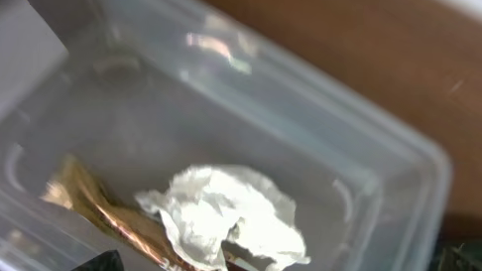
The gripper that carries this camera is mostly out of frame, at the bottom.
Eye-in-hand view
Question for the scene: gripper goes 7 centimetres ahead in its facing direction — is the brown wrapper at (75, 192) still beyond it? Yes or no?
Yes
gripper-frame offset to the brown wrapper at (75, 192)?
You'd move 154 millimetres to the left, 58 millimetres down and 128 millimetres forward.
